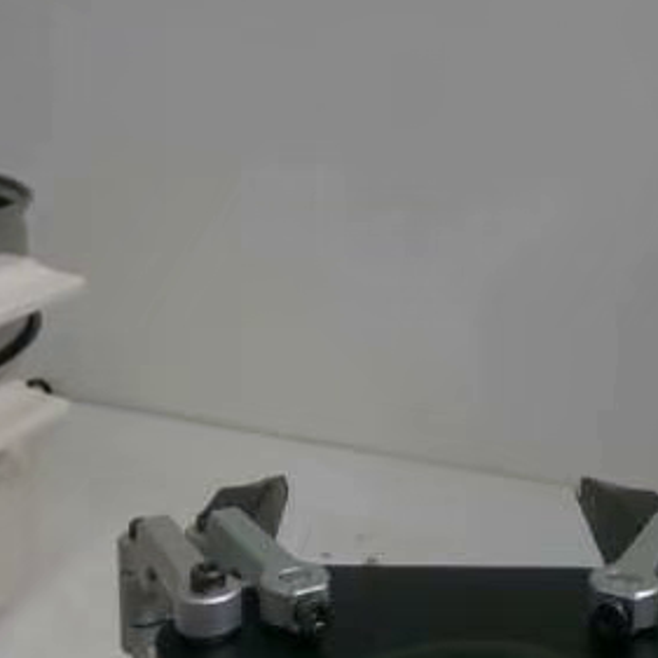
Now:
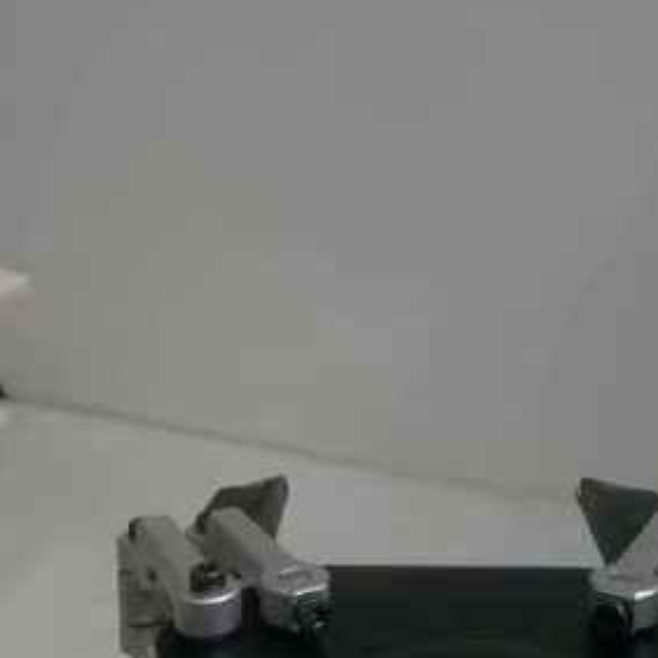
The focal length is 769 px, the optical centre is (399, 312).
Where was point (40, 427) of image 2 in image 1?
[89, 422]
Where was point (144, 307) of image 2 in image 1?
[183, 308]
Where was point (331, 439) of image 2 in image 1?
[362, 431]
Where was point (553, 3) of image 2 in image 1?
[568, 11]
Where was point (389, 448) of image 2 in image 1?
[418, 440]
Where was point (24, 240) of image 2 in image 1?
[71, 246]
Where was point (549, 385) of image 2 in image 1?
[570, 377]
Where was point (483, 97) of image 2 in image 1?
[503, 102]
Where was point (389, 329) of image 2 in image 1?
[416, 325]
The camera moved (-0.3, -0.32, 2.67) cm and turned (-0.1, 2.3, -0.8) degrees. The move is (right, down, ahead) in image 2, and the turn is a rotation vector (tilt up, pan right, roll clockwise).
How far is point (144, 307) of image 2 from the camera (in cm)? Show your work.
Same point in image 1: (183, 308)
Lens distortion: small
Corrected for the turn = (183, 308) rotated by (0.1, -2.3, 0.8) degrees = (149, 303)
Disparity in x = 149 - 144 = 5 px, too small to triangulate
Estimated depth ≈ 60.7 cm
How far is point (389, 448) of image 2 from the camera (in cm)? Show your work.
Same point in image 1: (418, 440)
Lens distortion: small
Corrected for the turn = (418, 440) rotated by (0.1, -2.3, 0.8) degrees = (385, 439)
Disparity in y = 439 - 448 = -9 px, too small to triangulate
Estimated depth ≈ 59.8 cm
